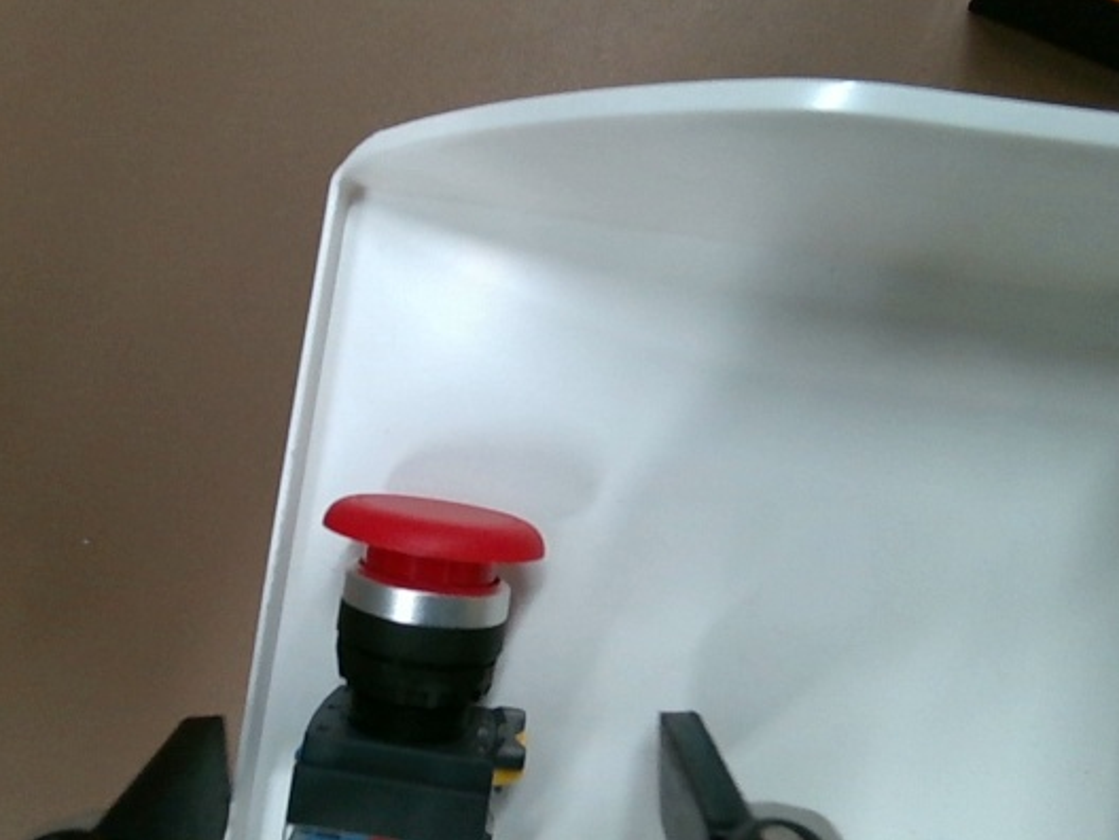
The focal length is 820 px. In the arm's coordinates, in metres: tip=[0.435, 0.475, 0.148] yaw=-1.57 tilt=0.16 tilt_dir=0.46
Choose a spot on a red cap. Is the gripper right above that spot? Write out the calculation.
Red cap: at (437, 546)
Going straight down, the gripper lands at: (442, 737)
Gap right in the picture: about 0.004 m
Gap up in the picture: about 0.042 m
Picture right, in the arm's axes = (cos(yaw), sin(yaw)) = (cos(-1.57), sin(-1.57)) = (0.001, -1.000)
Picture up, in the arm's axes = (-sin(yaw), cos(yaw)) = (1.000, 0.001)
Move = gap right * picture right + gap up * picture up = 0.004 * (0.001, -1.000) + 0.042 * (1.000, 0.001) = (0.042, -0.004) m
New position = tip + move = (0.435, 0.475) + (0.042, -0.004) = (0.477, 0.471) m
Distance to move = sqrt(0.042^2 + (-0.004)^2) = 0.042 m
Lined up (within 0.02 m)? 0.042 >= 0.02, so no
